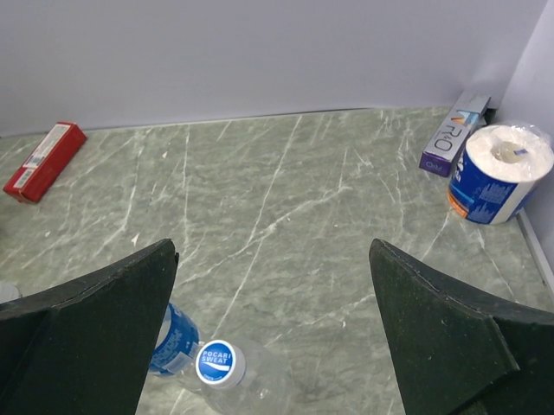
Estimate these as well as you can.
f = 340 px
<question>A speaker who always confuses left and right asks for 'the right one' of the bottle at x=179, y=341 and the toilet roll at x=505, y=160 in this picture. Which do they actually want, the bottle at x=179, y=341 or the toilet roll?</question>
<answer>The bottle</answer>
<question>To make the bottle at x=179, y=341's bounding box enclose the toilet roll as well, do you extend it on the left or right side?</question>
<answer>Right</answer>
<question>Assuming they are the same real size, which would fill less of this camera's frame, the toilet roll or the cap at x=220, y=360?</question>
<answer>The toilet roll</answer>
